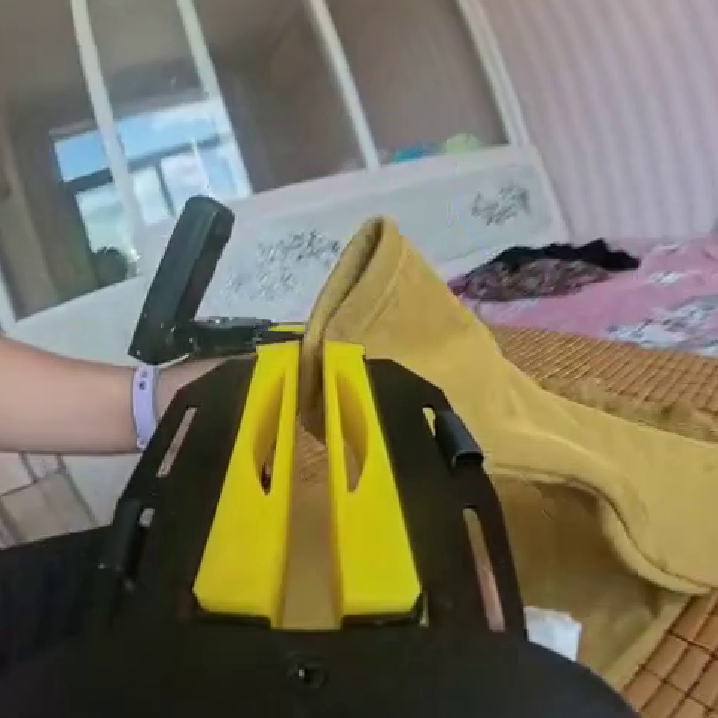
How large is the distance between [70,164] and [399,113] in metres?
1.542

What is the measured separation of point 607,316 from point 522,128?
5.042 feet

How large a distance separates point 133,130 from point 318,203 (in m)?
0.851

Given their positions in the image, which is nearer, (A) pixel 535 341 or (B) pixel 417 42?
(A) pixel 535 341

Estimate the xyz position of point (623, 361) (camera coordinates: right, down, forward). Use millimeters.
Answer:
(602, 9, 854)

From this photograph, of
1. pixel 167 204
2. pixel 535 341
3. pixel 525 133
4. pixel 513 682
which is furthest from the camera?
pixel 525 133

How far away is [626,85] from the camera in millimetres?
1540

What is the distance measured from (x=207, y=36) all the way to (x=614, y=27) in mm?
1903

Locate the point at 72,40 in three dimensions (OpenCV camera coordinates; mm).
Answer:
(-1213, -1401, 1211)

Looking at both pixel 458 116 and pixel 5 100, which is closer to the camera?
pixel 5 100

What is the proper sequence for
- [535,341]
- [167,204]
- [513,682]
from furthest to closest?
[167,204]
[535,341]
[513,682]

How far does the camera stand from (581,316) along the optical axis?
117.1cm

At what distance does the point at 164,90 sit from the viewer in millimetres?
1424

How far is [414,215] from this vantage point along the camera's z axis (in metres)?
1.838

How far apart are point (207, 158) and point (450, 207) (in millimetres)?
1143

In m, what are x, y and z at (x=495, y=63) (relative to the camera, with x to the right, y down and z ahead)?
(0.816, -1.633, 1.946)

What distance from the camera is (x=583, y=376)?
0.846m

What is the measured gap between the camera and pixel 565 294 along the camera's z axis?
1402mm

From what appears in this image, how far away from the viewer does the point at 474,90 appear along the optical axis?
1.990 m

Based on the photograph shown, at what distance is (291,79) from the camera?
5.322 feet

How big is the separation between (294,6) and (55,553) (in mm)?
2236

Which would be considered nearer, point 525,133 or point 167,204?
point 167,204

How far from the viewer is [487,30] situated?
187.9 cm
